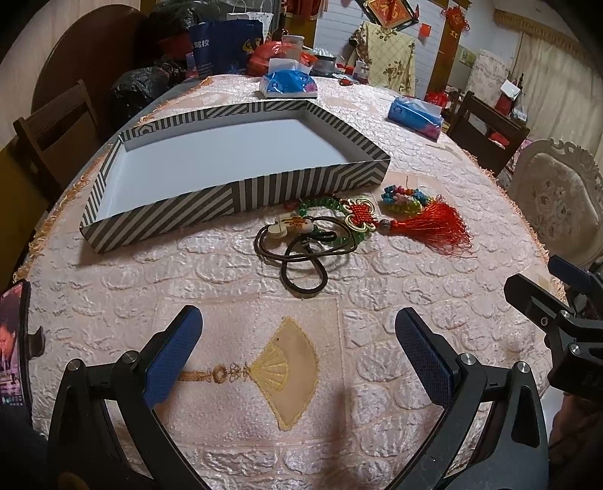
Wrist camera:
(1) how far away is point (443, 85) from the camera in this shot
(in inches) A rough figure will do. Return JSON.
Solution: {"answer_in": 89}
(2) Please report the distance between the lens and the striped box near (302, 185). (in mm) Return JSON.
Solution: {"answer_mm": 213}
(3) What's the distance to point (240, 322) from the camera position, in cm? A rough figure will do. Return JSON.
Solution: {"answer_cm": 15}
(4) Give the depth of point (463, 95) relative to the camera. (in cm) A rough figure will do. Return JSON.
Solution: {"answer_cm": 207}
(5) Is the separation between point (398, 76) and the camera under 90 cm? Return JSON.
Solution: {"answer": false}
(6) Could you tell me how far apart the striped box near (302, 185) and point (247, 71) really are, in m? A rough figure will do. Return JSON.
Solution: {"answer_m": 0.79}
